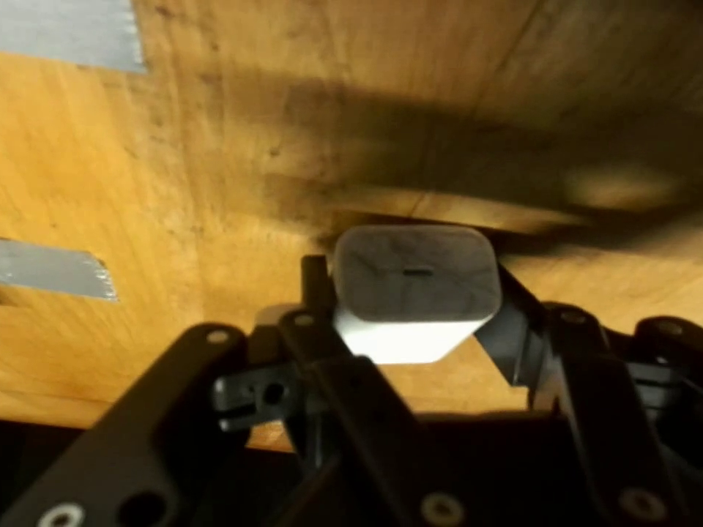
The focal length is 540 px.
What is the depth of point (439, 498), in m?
0.068
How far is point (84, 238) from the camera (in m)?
0.184
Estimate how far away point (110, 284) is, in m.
0.220
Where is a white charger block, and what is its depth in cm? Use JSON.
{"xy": [414, 271], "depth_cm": 14.1}
